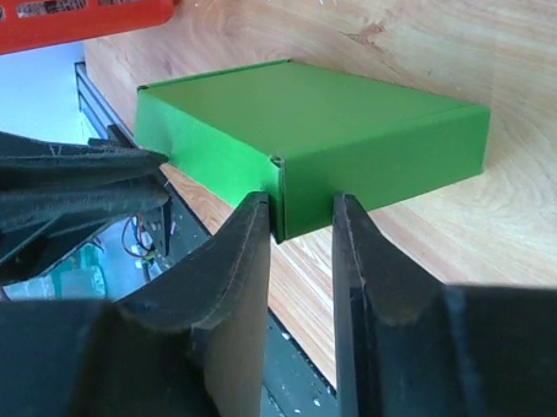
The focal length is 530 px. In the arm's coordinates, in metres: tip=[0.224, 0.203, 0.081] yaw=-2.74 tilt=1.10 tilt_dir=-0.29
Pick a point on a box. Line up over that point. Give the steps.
Box: at (288, 129)
Going straight down, the gripper lands at: (461, 159)
Offset right in the picture ≈ -0.014 m
Offset up in the picture ≈ 0.018 m
Picture right, in the arm's axes = (cos(yaw), sin(yaw)) = (cos(-2.74), sin(-2.74)) = (-0.920, -0.391)
Picture up, in the arm's axes = (-sin(yaw), cos(yaw)) = (0.391, -0.920)
Move = offset right · picture right + offset up · picture up = -0.014 · (-0.920, -0.391) + 0.018 · (0.391, -0.920) = (0.020, -0.011) m
Target = tip + move = (0.224, 0.203) + (0.020, -0.011) = (0.244, 0.192) m
Distance to move = √(0.020² + (-0.011)²) = 0.023 m
Lined up before moving (within 0.02 m)? 0.023 ≥ 0.02, so no
